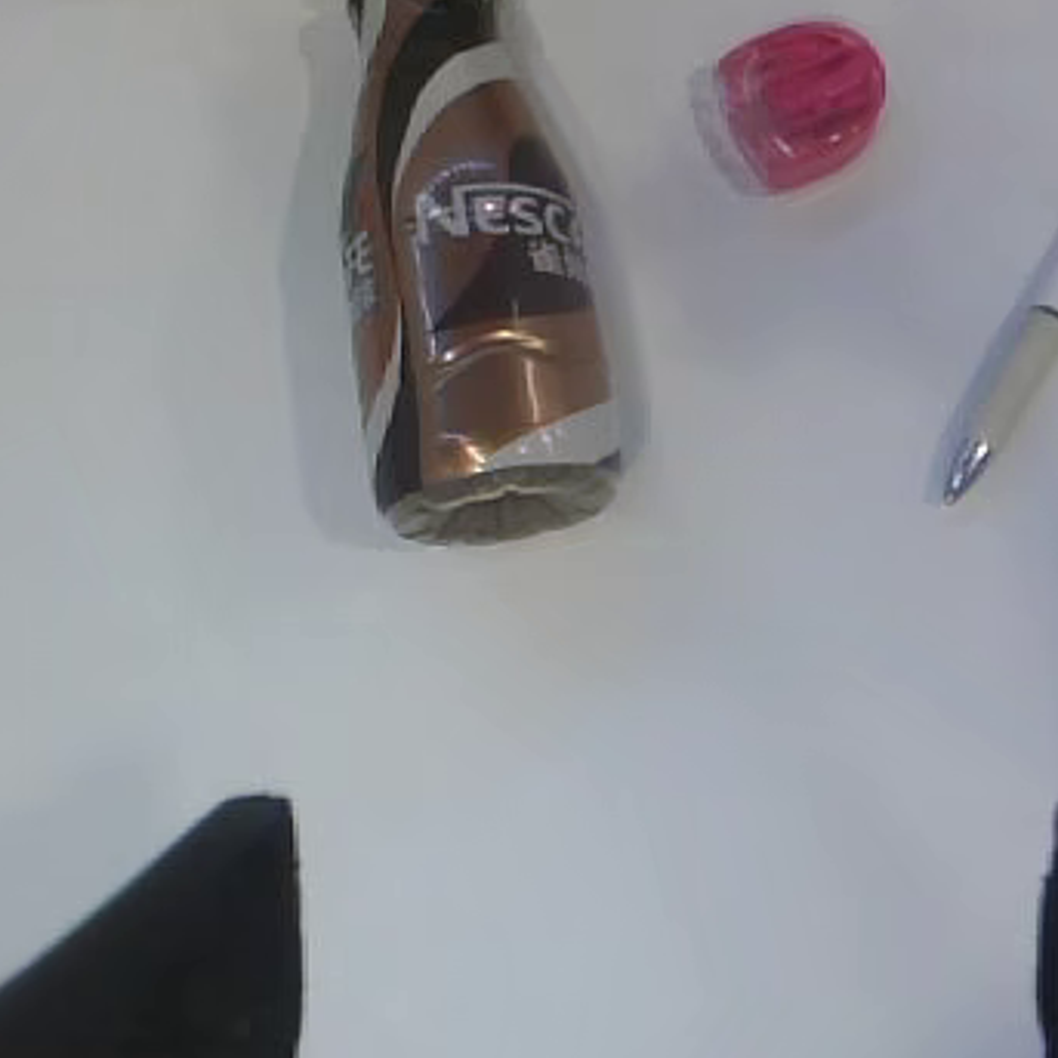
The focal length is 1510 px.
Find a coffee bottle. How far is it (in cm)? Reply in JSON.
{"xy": [482, 374], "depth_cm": 32.9}
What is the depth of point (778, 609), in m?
0.376
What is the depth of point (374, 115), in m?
0.356
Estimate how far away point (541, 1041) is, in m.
0.357
